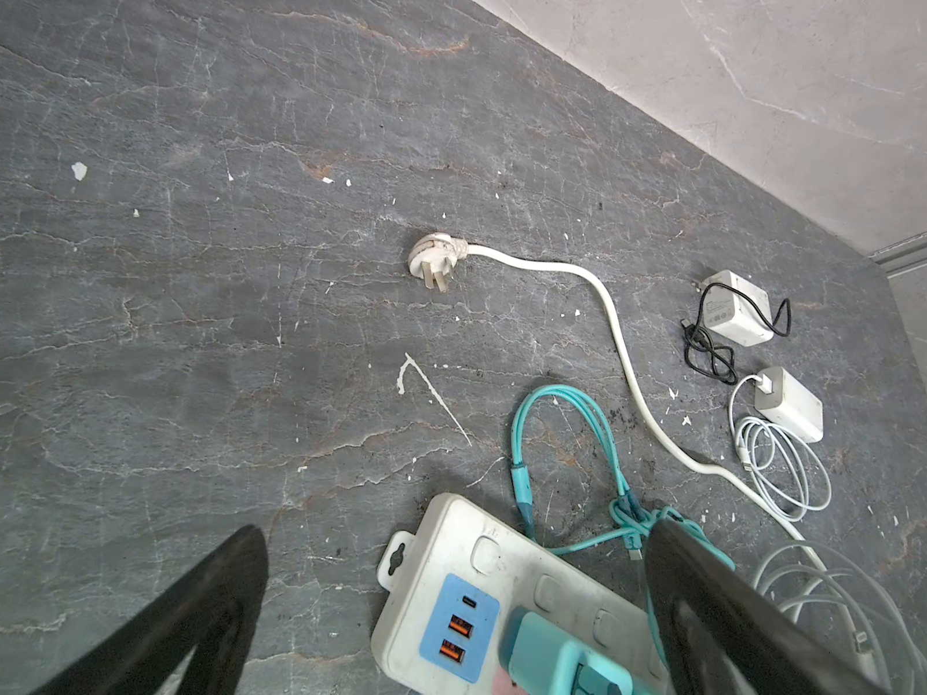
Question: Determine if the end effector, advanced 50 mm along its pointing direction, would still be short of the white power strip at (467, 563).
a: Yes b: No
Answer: a

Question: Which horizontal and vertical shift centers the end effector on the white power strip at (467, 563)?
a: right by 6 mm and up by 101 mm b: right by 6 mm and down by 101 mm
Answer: b

